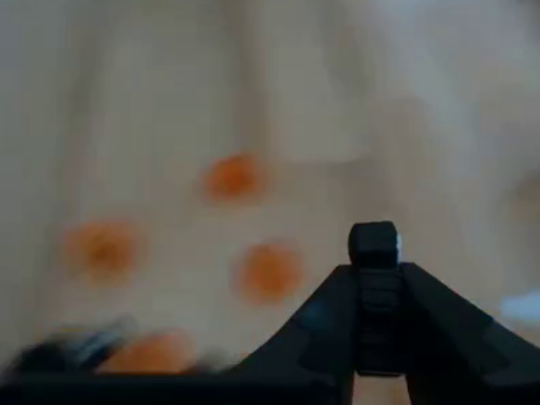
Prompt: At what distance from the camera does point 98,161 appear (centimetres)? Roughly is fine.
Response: 21

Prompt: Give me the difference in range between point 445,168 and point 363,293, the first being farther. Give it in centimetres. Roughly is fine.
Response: 13

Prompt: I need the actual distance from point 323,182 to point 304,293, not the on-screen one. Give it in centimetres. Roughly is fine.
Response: 6

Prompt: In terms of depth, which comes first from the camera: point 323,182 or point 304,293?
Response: point 304,293

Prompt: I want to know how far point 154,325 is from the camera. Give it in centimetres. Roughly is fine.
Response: 17

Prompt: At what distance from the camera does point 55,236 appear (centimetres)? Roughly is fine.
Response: 19

